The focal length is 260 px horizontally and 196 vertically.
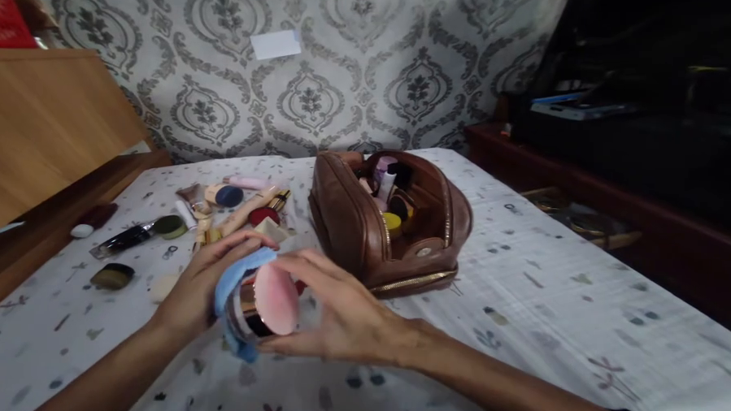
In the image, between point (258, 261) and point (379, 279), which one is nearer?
point (258, 261)

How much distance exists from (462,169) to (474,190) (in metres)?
0.096

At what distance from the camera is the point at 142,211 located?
1.679ft

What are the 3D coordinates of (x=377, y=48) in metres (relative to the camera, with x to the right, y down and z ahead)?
(0.037, -0.593, 0.669)

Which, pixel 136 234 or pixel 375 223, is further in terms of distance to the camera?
pixel 136 234

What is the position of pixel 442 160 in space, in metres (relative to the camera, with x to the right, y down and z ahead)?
(0.191, -0.161, 0.705)

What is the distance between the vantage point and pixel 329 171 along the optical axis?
0.384 m

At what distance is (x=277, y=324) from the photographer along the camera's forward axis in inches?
8.50

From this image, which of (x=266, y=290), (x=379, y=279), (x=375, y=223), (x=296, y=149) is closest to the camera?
(x=266, y=290)

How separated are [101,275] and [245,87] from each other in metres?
0.691

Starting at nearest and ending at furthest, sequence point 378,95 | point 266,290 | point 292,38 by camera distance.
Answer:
point 266,290 < point 292,38 < point 378,95

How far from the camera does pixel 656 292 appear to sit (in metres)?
0.434

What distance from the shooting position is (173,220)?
0.464 m

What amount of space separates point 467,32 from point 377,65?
26.7cm

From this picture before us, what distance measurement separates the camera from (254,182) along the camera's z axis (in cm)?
56.6

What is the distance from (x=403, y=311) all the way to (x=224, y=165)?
632mm

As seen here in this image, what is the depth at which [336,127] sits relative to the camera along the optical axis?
84.0 cm

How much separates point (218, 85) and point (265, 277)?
2.534ft

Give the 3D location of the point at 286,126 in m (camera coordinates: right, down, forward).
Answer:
(-0.270, -0.358, 0.796)

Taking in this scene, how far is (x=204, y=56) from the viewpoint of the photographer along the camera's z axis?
56.4cm

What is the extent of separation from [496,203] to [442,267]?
26.7 centimetres

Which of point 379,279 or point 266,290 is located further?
point 379,279

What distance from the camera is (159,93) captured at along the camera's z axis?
0.608 m
